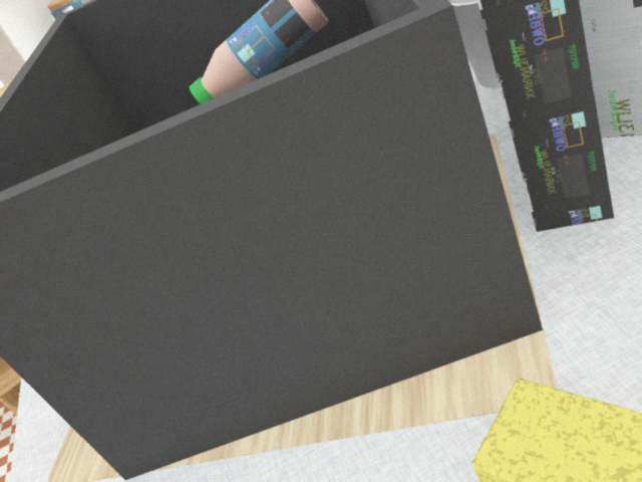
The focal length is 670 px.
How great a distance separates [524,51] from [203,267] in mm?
232

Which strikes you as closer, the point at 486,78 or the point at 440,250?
the point at 440,250

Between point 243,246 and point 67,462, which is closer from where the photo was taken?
point 243,246

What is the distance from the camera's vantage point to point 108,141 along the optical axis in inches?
24.83

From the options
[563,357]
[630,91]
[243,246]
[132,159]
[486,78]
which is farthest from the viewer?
[486,78]

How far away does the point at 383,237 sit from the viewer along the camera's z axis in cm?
36.7

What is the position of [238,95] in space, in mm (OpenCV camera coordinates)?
(-39, -68, 315)

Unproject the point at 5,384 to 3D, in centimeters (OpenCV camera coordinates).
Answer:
(-83.6, 37.9, 176.5)

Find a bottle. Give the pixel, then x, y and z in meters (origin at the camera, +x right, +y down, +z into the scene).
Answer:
[259, 46], at (-0.055, -0.174, 0.597)

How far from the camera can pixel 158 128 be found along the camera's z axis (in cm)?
32.3

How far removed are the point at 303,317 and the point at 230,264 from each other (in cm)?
5.8

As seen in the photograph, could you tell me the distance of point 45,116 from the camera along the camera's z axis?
20.69 inches

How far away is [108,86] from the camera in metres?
0.686

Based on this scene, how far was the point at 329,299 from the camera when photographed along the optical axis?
1.275ft

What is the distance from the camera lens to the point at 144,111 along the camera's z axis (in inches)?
28.23

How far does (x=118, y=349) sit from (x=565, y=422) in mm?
250

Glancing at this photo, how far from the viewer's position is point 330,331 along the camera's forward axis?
1.323 feet

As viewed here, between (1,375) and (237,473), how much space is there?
1610mm
